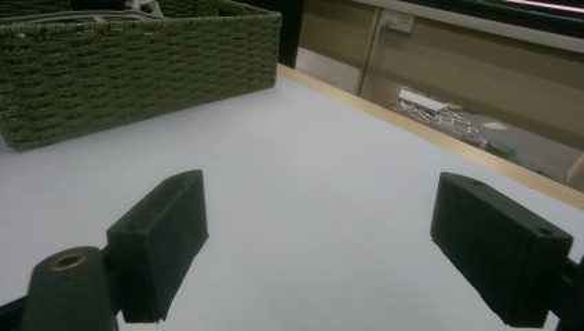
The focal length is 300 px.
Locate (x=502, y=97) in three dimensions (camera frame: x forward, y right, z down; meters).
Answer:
(1.456, 1.031, -0.334)

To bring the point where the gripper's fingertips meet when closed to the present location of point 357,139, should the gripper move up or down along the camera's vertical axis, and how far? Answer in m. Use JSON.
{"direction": "up", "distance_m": 0.042}

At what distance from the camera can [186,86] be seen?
0.421 meters

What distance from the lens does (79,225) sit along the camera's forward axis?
0.249m

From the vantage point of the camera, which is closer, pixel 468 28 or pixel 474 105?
pixel 468 28

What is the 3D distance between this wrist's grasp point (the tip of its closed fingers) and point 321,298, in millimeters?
142

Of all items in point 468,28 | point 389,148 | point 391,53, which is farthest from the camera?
point 391,53

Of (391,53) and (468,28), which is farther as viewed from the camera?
(391,53)

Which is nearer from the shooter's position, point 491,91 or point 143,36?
point 143,36

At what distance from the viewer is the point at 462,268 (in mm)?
89

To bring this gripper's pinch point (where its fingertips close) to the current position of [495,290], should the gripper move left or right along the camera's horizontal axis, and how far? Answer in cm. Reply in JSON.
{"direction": "right", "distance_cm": 4.3}

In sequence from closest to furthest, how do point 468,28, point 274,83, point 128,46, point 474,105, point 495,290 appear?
point 495,290 → point 128,46 → point 274,83 → point 468,28 → point 474,105

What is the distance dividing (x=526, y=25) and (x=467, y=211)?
1571mm

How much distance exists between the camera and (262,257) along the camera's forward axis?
24.4cm

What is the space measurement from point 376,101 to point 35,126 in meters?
2.089

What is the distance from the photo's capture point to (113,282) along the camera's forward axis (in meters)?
0.064

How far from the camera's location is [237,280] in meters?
0.224

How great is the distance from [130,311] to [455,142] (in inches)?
20.89

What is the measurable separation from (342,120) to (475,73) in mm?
1377

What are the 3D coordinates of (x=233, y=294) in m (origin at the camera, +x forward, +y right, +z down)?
(0.215, -0.042, 0.093)

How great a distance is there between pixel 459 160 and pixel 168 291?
0.428m

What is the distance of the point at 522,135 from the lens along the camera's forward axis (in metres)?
2.158

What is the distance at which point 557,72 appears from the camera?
1.277 m

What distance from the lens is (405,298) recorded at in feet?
0.745

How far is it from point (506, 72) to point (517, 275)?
1703mm

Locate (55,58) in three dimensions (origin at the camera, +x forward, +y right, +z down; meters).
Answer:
(0.304, -0.241, -0.109)

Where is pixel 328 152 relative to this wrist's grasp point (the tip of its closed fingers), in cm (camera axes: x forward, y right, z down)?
(27.4, 3.9, -2.3)
